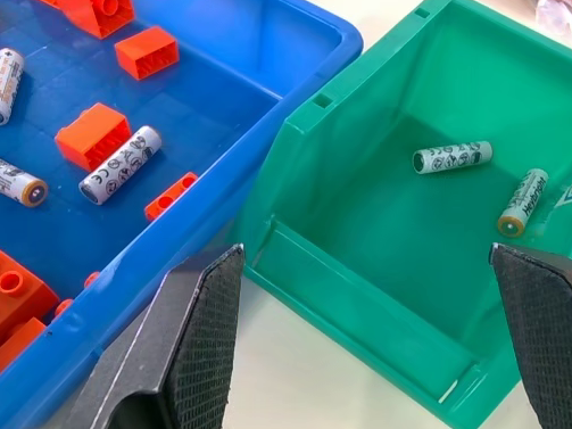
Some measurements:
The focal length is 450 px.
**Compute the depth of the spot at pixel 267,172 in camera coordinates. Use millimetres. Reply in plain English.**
The range from the camera to the spot at pixel 267,172 is 188 mm.

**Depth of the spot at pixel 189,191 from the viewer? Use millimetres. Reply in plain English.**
The z-distance from the camera to the spot at pixel 189,191 is 176 mm.

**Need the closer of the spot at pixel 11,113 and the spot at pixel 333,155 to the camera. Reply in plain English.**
When the spot at pixel 11,113 and the spot at pixel 333,155 are compared by distance to the camera, the closer is the spot at pixel 333,155.

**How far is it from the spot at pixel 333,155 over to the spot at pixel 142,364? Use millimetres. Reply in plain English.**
The vector from the spot at pixel 333,155 to the spot at pixel 142,364 has a length of 172 mm.

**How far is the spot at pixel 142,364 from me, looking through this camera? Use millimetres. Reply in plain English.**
The spot at pixel 142,364 lies at roughly 60 mm from the camera.

